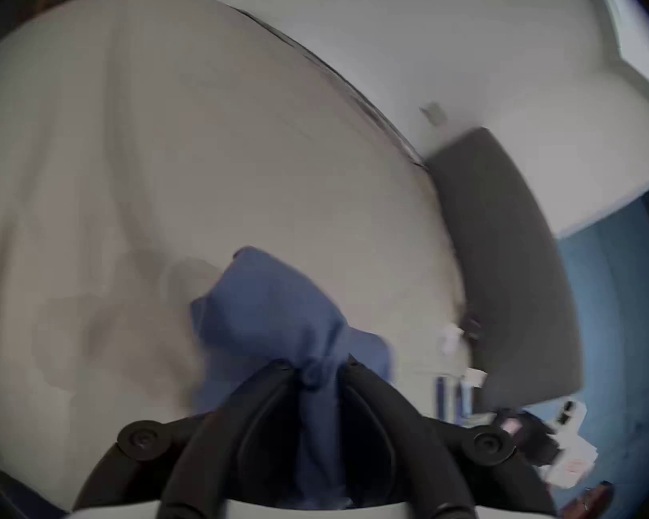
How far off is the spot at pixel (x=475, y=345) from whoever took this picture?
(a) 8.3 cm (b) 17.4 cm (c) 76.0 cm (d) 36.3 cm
(c)
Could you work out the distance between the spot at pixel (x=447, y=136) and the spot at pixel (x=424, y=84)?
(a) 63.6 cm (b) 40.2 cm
(b)
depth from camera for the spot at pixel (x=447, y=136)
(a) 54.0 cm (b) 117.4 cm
(b)
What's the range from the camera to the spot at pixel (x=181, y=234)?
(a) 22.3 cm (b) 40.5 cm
(a)
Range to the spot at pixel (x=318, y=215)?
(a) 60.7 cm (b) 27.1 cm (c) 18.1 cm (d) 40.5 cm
(d)
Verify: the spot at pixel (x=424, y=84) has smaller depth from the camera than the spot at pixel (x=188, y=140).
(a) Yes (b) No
(b)
